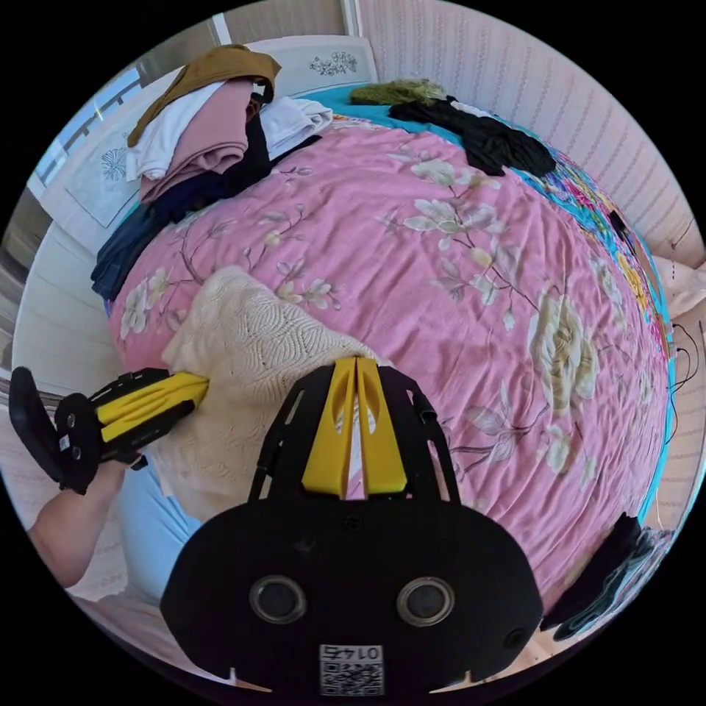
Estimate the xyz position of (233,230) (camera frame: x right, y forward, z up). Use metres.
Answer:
(-0.165, 0.219, 0.177)

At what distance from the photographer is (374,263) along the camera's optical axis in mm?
200

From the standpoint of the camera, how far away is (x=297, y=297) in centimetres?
19.1

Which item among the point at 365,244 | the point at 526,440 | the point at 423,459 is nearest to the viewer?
the point at 423,459

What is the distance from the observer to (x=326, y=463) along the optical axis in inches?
2.53

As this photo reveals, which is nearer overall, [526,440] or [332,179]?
[526,440]

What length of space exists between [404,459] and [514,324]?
8.41 inches

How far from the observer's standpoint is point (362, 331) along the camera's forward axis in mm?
185

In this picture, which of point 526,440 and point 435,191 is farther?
point 435,191

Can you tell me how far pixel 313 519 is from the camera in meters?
0.045

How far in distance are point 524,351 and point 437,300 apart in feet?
0.378

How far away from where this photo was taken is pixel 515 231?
0.202 meters

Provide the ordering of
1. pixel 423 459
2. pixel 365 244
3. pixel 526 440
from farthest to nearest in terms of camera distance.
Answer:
pixel 365 244
pixel 526 440
pixel 423 459

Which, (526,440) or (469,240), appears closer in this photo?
(526,440)

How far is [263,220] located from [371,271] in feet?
0.547

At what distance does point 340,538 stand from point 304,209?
305mm

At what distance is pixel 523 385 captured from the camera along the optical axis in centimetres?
16.7

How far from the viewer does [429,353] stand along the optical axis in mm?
181

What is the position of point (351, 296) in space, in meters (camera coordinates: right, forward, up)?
(-0.003, 0.192, 0.062)

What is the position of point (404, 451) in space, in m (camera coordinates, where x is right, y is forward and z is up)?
(0.018, 0.068, -0.032)

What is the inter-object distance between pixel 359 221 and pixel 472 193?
191 millimetres

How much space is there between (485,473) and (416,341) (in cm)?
14.2

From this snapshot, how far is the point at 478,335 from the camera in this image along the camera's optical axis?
0.609 feet
